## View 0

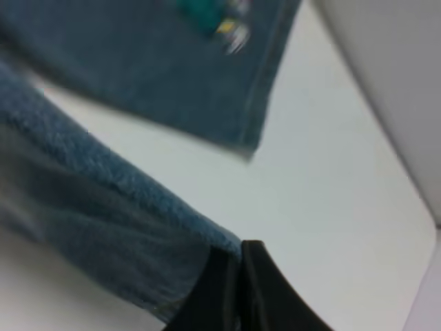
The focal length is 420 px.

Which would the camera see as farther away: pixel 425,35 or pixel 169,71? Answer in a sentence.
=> Of pixel 425,35 and pixel 169,71, the more remote from the camera is pixel 425,35.
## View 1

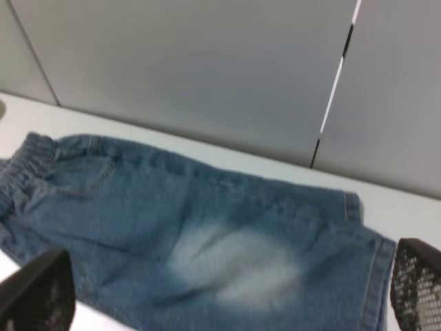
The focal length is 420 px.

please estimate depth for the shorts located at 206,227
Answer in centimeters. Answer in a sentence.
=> The distance between the lens and the shorts located at 206,227 is 53.8 cm.
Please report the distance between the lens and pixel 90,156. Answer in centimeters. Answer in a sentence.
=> Pixel 90,156 is at a depth of 60.4 cm.
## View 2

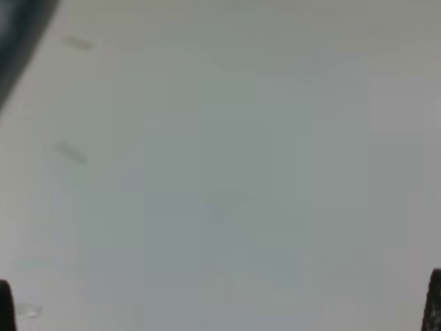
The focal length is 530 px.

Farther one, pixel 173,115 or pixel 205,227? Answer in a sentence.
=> Measured from the camera, the farther of pixel 173,115 and pixel 205,227 is pixel 173,115.
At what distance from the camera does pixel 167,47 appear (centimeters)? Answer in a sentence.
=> Pixel 167,47 lies at roughly 55.7 cm from the camera.
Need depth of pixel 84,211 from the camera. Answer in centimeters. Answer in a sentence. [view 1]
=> In camera coordinates, pixel 84,211 has a depth of 54.9 cm.
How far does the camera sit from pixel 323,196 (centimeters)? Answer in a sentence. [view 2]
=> Pixel 323,196 is at a depth of 45.0 cm.
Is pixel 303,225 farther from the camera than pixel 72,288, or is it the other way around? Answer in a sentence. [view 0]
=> Checking pixel 303,225 against pixel 72,288, the farther from the camera turns out to be pixel 303,225.
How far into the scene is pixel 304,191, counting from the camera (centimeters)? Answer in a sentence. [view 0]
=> The depth of pixel 304,191 is 36.0 cm.
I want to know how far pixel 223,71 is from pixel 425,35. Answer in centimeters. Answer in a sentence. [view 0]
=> The distance from pixel 223,71 to pixel 425,35 is 18.6 cm.
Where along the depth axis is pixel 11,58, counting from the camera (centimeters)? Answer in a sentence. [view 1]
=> Pixel 11,58 sits 61.9 cm from the camera.
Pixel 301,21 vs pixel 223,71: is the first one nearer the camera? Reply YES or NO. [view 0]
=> NO
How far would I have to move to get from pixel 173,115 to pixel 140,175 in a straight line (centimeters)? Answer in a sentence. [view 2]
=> A string stretched from pixel 173,115 to pixel 140,175 would measure 7.4 cm.
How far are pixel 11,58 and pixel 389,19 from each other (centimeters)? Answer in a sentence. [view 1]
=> Pixel 11,58 and pixel 389,19 sit about 51.6 cm from each other.
